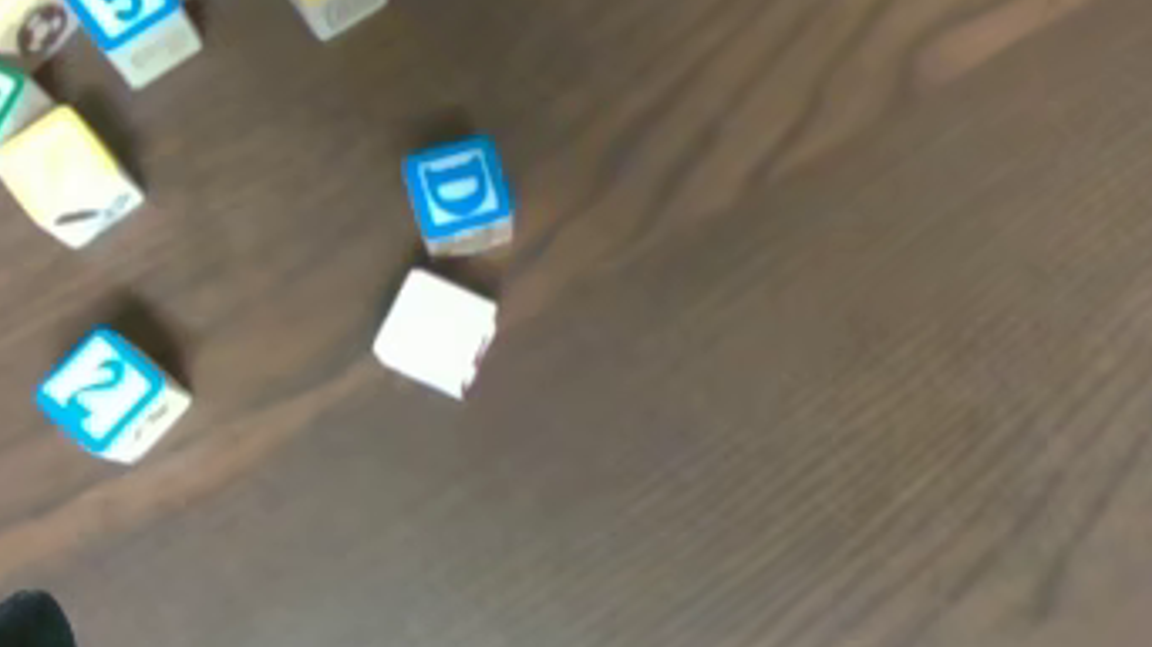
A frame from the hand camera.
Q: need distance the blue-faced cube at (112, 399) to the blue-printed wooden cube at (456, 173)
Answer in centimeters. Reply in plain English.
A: 13.0cm or so.
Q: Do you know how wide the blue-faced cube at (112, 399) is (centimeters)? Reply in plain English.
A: About 3.9cm across.
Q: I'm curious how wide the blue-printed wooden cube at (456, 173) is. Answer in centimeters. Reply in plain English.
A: Maybe 3.0cm.
